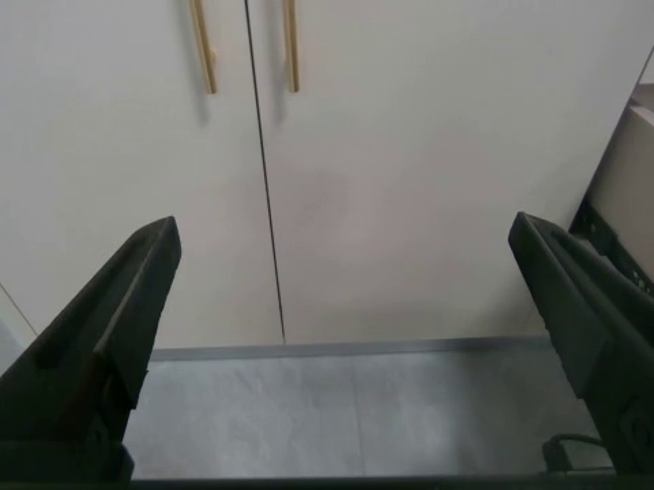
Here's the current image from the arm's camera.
I need the actual distance from the point at (454,345) to the double cabinet doors at (275,162), not the on-screen one. Give it in inches. Just the number. 21.9
How far back from the lens is the double cabinet doors at (275,162)? Give it in inches. Just the number. 20.3
What depth does the camera see the point at (164,463) at? Give it in inches. Just the number. 27.9
